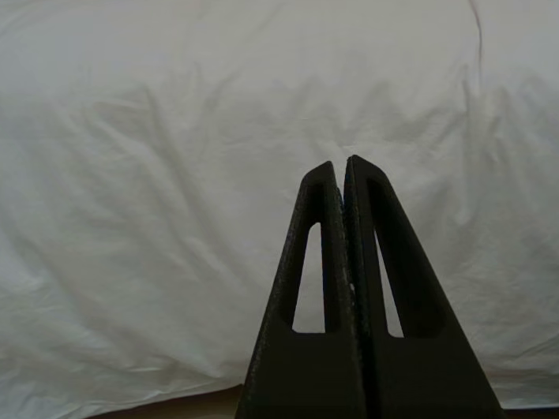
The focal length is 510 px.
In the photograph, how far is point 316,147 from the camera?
50.0 cm

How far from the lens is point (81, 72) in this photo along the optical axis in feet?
1.71

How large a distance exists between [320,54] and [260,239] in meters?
0.19

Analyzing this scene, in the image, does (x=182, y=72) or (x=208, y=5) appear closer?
(x=182, y=72)

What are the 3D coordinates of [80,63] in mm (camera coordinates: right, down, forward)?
(-201, -148, 525)

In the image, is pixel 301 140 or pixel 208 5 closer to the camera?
pixel 301 140

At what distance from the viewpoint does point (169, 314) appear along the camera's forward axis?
576 mm

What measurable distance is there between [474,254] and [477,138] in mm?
121

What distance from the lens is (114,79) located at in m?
0.51

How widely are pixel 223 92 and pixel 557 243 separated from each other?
1.181 ft

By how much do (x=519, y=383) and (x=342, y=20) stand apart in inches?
17.87

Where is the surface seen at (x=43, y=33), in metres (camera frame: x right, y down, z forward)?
(-0.252, -0.188, 0.554)

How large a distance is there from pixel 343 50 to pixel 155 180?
0.23 m

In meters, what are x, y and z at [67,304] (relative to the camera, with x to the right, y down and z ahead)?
(-0.229, 0.103, 0.567)

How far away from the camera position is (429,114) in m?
0.48

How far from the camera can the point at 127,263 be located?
1.808 feet

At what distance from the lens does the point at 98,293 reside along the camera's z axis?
1.844 feet

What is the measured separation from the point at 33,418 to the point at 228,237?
0.36 meters

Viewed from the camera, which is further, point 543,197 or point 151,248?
point 151,248

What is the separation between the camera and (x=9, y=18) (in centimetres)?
58.3

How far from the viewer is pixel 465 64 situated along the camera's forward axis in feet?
1.58
